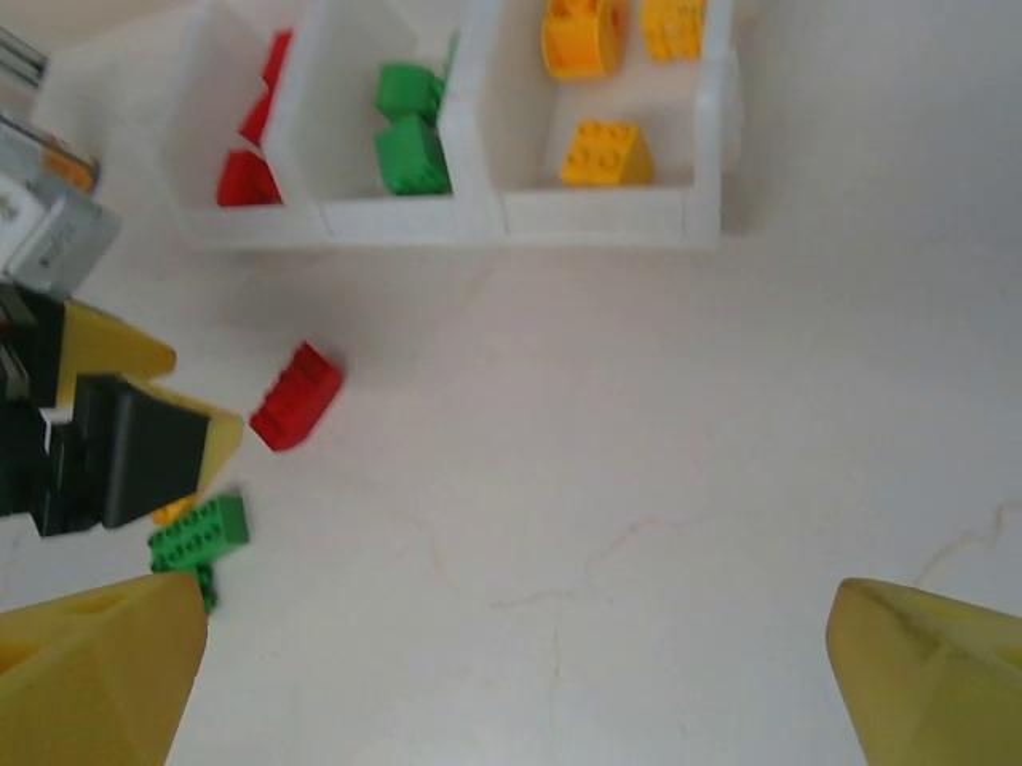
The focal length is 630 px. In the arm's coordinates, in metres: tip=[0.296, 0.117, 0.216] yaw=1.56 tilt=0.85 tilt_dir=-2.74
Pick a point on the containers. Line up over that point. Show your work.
Containers: pixel (591, 216)
Where the gripper would land: (708, 586)
Gap right in the image ≈ -0.035 m
Gap up in the image ≈ 0.169 m
Image right, in the arm's axes = (cos(yaw), sin(yaw)) = (cos(1.56), sin(1.56)) = (0.011, 1.000)
Image up, in the arm's axes = (-sin(yaw), cos(yaw)) = (-1.000, 0.011)
Move = gap right × image right + gap up × image up = -0.035 × (0.011, 1.000) + 0.169 × (-1.000, 0.011) = (-0.169, -0.033) m
Goal = tip + move = (0.296, 0.117) + (-0.169, -0.033) = (0.127, 0.084) m
Distance to move = √((-0.169)² + (-0.033)²) = 0.172 m
Already lined up (within 0.02 m)? 0.172 ≥ 0.02, so no
